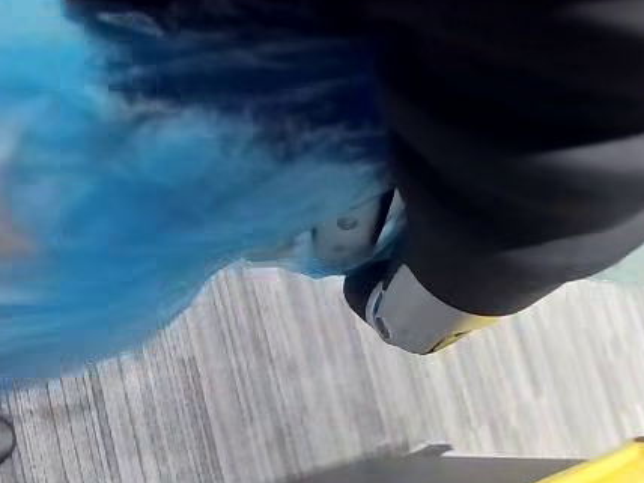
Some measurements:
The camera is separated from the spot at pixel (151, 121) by 2.6 in.
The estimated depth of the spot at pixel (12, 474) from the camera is 19.9 in.
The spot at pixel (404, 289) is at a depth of 3.6 in.
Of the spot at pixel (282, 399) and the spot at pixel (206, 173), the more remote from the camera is the spot at pixel (282, 399).
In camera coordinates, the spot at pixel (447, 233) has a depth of 2.9 in.
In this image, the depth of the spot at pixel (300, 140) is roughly 2.7 in.
